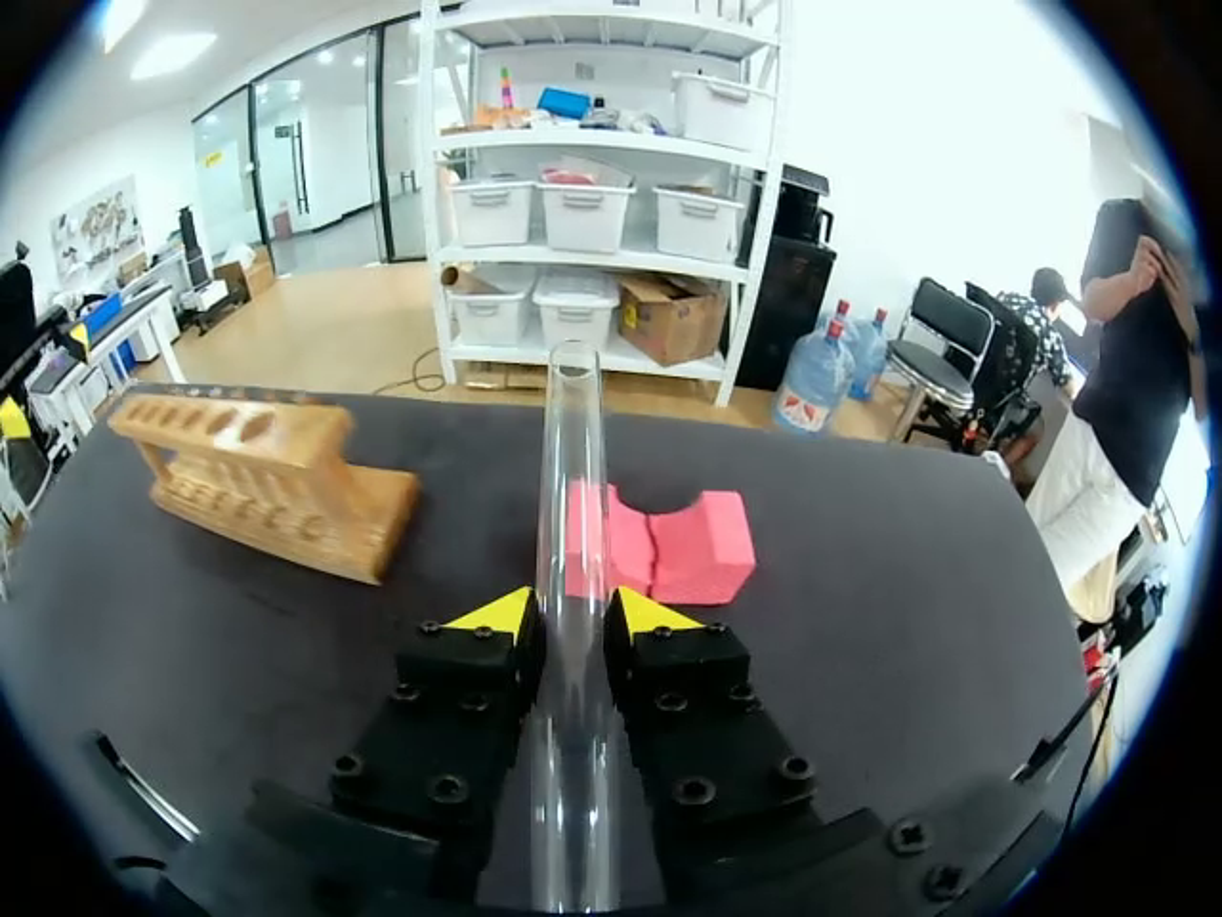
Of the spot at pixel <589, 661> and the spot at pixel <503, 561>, the spot at pixel <589, 661> is higher.
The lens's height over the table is 7.0 inches.
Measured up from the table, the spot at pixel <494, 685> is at 3.8 inches.
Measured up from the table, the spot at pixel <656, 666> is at 4.0 inches.
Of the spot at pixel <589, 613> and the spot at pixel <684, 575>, the spot at pixel <589, 613> is higher.
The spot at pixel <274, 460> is 3.4 inches above the table.
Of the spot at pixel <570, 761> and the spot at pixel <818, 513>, the spot at pixel <818, 513> is lower.
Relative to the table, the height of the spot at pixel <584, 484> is 3.3 inches.
